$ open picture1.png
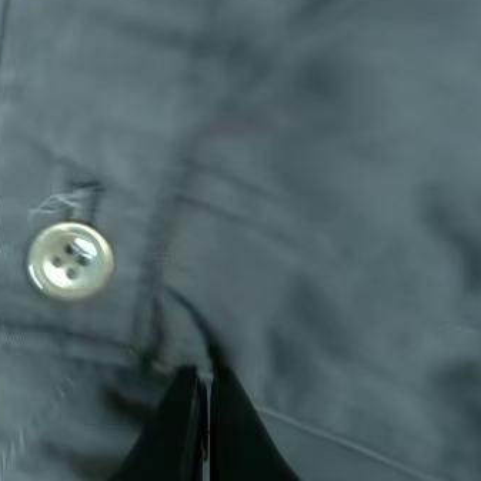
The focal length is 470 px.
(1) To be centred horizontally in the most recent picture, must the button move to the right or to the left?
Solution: right
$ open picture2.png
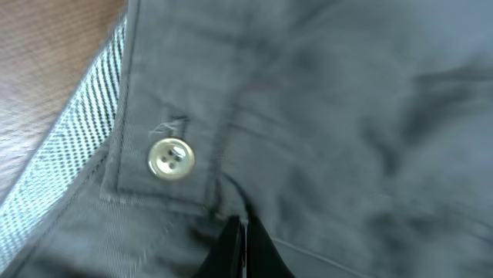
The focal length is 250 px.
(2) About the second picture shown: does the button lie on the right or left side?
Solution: left
